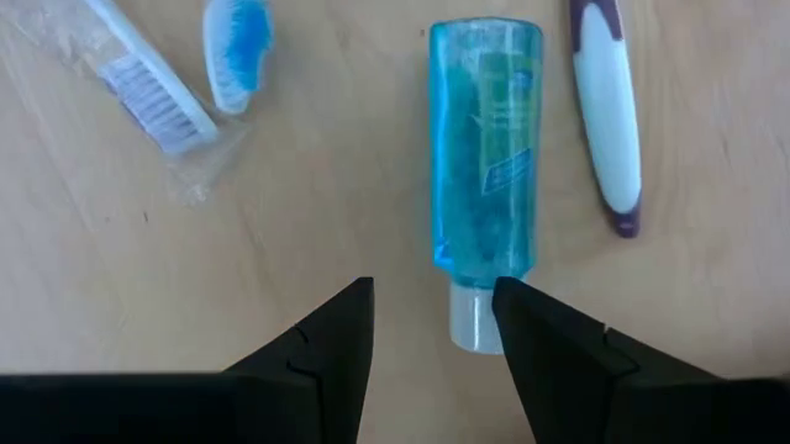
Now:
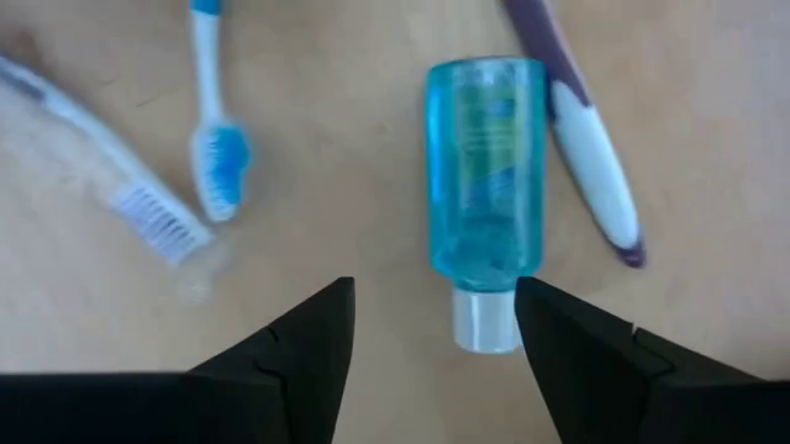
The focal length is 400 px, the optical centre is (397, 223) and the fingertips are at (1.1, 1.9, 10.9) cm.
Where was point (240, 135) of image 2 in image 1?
[262, 9]
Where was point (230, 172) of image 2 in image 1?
[247, 52]
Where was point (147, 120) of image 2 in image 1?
out of view
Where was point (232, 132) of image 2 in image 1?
[254, 5]
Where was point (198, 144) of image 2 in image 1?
[211, 16]
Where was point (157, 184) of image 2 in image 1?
[158, 58]
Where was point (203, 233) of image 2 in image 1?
[208, 125]
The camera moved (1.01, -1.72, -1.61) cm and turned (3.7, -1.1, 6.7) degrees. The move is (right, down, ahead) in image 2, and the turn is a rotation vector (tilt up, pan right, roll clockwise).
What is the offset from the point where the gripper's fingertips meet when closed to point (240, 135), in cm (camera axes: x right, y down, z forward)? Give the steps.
Match in image 1: (262, 9)
Lens distortion: small
With the camera's turn undone = (262, 9) rotated by (-3.7, 1.1, -6.7) degrees = (253, 58)
Parallax in y = 58 - 135 = -77 px
Pixels from centre = 58 - 223 = -165 px
Depth = (focal length · move down - pixels from centre · move ahead) / parallax = (400 · (-1.72) - (-165) · (-1.61)) / (-77) = (-688 - 265.65) / (-77) = -953.65 / (-77) = 12.4 cm
Right of the camera = (x - centre x) · depth / focal length = (240 - 397) · 12.4 / 400 = -4.9 cm
Down from the camera = (y - centre y) · depth / focal length = (135 - 223) · 12.4 / 400 = -2.7 cm
From the fingertips = (right, down, depth) - fingertips = (-4.9, -2.7, 12.4) - (1.1, 1.9, 10.9) = (-6.0, -4.6, 1.5) cm
Between the fingers? no
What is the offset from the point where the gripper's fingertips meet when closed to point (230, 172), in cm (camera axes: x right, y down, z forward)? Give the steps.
Match in image 1: (247, 52)
Lens distortion: small
With the camera's turn undone = (247, 52) rotated by (-3.7, 1.1, -6.7) degrees = (242, 100)
Parallax in y = 100 - 172 = -72 px
Pixels from centre = 100 - 223 = -123 px
Depth = (focal length · move down - pixels from centre · move ahead) / parallax = (400 · (-1.72) - (-123) · (-1.61)) / (-72) = (-688 - 198.03) / (-72) = -886.03 / (-72) = 12.3 cm
Right of the camera = (x - centre x) · depth / focal length = (230 - 397) · 12.3 / 400 = -5.1 cm
Down from the camera = (y - centre y) · depth / focal length = (172 - 223) · 12.3 / 400 = -1.6 cm
From the fingertips = (right, down, depth) - fingertips = (-5.1, -1.6, 12.3) - (1.1, 1.9, 10.9) = (-6.2, -3.5, 1.4) cm
Between the fingers? no
